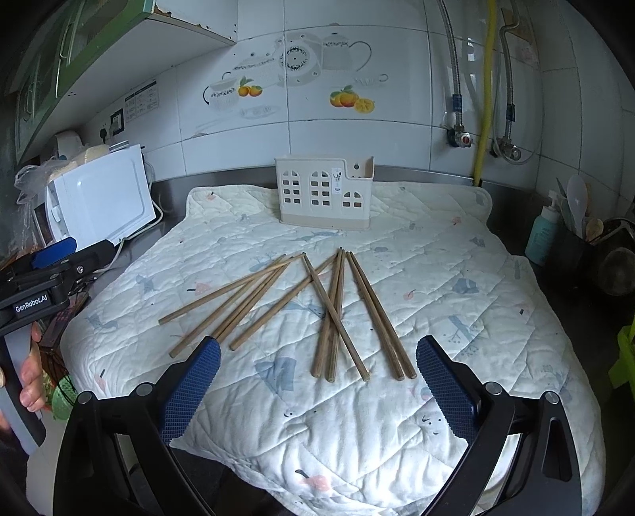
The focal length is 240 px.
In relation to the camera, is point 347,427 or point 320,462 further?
point 347,427

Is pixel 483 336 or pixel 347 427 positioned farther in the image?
pixel 483 336

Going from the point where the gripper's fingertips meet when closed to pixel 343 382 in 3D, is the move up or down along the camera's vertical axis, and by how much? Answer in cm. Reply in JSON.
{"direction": "down", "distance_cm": 6.6}

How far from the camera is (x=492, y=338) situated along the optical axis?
22.5 centimetres

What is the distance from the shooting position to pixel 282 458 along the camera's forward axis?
0.15 meters

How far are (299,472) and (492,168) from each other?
0.67 m

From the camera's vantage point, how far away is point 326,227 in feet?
1.61

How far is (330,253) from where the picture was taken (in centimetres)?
40.5

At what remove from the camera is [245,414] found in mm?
178

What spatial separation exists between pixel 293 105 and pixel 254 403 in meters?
0.57

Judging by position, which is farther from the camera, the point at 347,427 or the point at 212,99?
the point at 212,99

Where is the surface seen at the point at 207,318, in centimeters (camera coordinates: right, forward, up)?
(-13.6, 27.8, -6.0)

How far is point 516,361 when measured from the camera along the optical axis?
7.49 inches

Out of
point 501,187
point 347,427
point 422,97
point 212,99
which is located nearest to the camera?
point 347,427

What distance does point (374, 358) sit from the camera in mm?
228

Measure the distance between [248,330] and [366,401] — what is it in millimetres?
149

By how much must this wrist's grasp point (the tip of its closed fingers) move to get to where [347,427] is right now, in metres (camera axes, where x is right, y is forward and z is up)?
(0.023, 0.038, -0.091)

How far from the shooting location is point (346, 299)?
0.30 meters

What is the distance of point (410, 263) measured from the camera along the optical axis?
36.9cm

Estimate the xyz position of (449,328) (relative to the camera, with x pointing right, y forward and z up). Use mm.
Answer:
(154, 248, -68)

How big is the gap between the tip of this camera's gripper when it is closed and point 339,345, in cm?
12.3

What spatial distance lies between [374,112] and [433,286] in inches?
15.64

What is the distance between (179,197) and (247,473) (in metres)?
0.73

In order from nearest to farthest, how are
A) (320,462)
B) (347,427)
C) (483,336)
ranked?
(320,462)
(347,427)
(483,336)

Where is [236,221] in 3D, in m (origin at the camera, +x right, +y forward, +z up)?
(-0.189, 0.543, 0.113)

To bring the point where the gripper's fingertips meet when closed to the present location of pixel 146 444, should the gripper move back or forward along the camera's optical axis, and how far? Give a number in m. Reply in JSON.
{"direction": "back", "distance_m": 0.090}

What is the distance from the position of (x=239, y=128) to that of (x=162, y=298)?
1.476 feet
